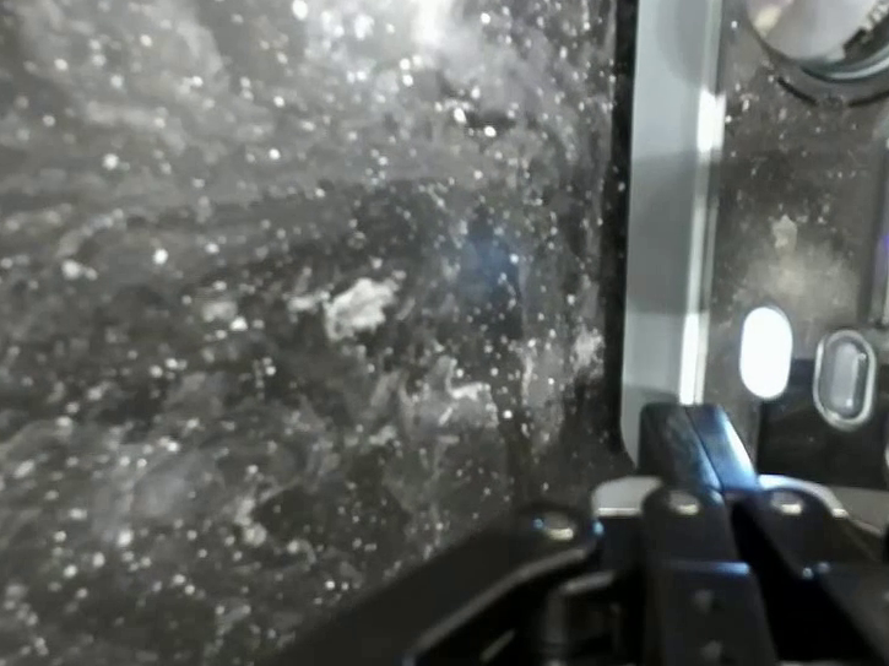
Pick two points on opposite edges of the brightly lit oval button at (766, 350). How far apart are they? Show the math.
Real size ≈ 1.7 cm
Edge pixels: (766, 306), (766, 400)
Size in pixels = 400 - 306 = 94 px
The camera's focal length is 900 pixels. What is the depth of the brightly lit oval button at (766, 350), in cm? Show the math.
Depth = focal length · real size / size in pixels = 900 · 1.7 / 94 = 16.3 cm
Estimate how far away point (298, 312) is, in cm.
15.7
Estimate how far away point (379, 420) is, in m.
0.172
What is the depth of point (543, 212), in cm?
18.1
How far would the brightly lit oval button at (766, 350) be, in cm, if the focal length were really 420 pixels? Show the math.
Depth = focal length · real size / size in pixels = 420 · 1.7 / 94 = 7.6 cm
